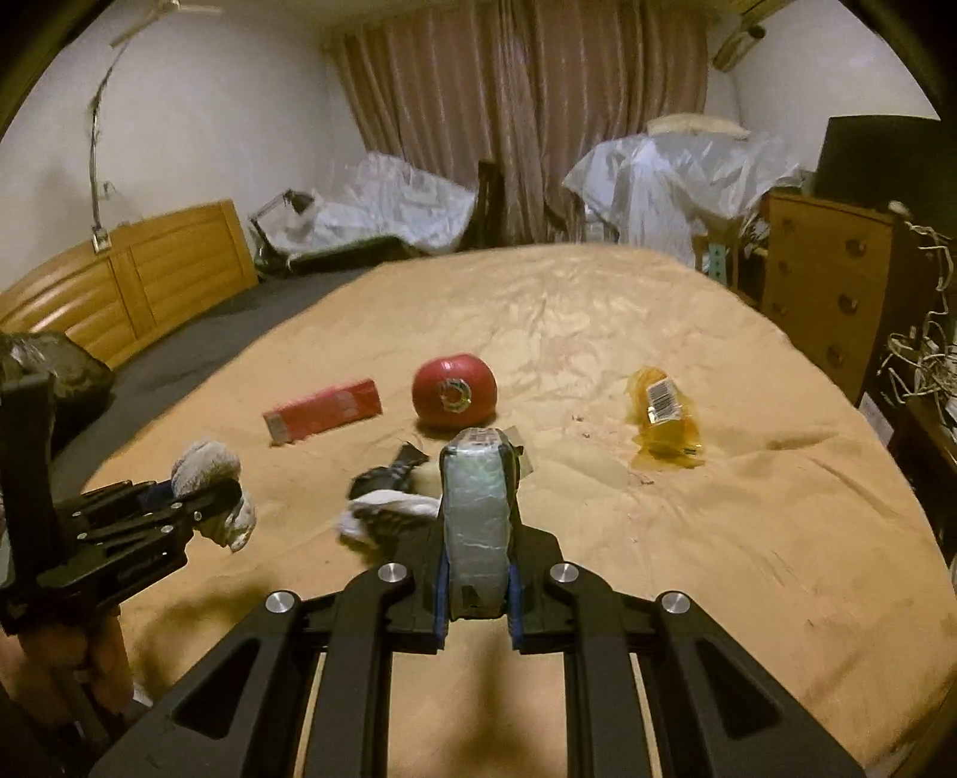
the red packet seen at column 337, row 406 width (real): 1.5 inches
